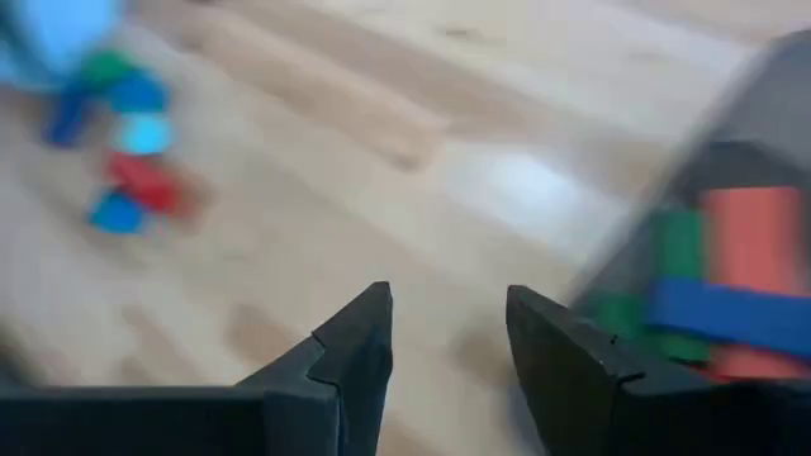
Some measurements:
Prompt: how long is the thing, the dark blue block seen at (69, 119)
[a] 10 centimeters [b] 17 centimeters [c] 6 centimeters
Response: [c]

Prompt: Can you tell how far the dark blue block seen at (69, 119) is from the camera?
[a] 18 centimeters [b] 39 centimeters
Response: [b]

